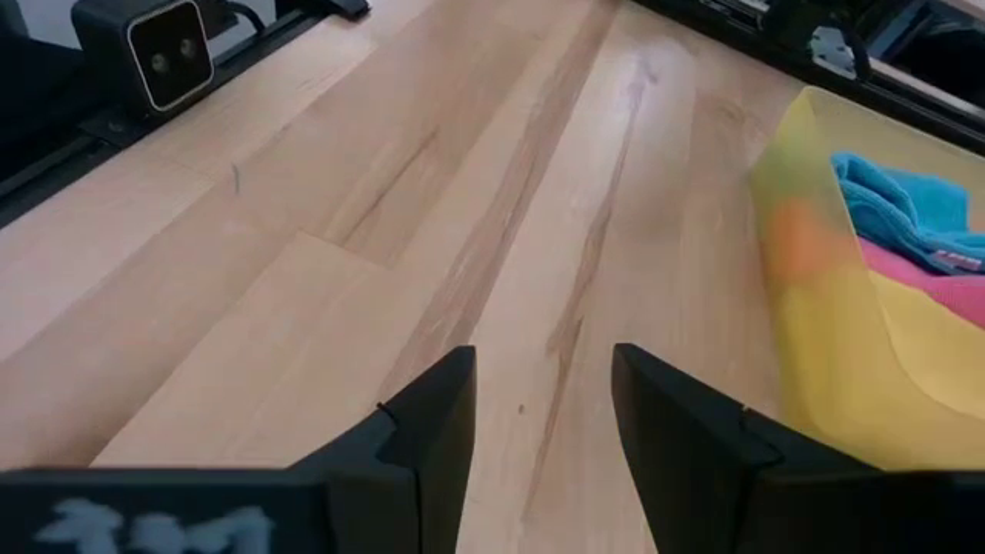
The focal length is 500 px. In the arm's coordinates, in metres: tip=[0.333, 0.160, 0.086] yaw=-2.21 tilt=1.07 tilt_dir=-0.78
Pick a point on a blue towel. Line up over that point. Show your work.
Blue towel: at (908, 196)
Going straight down, the gripper lands at: (455, 496)
Error right in the image ≈ 0.293 m
Error up in the image ≈ 0.206 m
Image right, in the arm's axes = (cos(yaw), sin(yaw)) = (cos(-2.21), sin(-2.21)) = (-0.597, -0.803)
Image up, in the arm's axes = (-sin(yaw), cos(yaw)) = (0.803, -0.597)
Move = error right · image right + error up · image up = 0.293 · (-0.597, -0.803) + 0.206 · (0.803, -0.597) = (-0.010, -0.358) m
Target = tip + move = (0.333, 0.160) + (-0.010, -0.358) = (0.323, -0.198) m
Length of the move = √((-0.010)² + (-0.358)²) = 0.358 m
Lined up before moving (within 0.02 m)? 0.358 ≥ 0.02, so no
